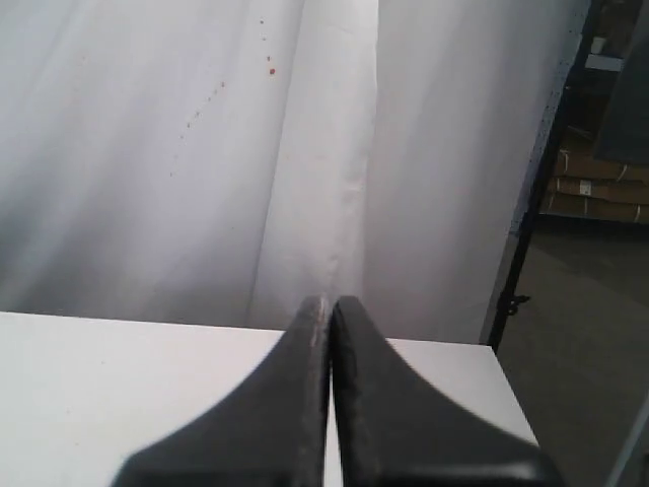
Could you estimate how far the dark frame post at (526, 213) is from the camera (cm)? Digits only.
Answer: 86.8
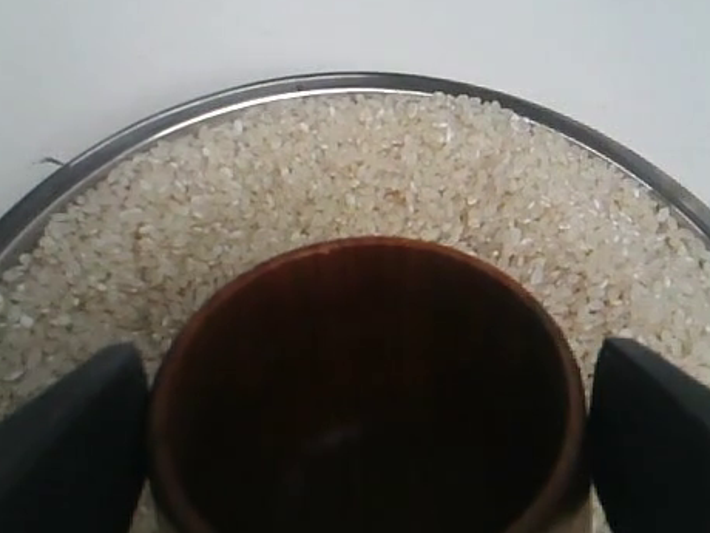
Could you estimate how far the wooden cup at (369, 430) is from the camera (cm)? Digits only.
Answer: 15.7
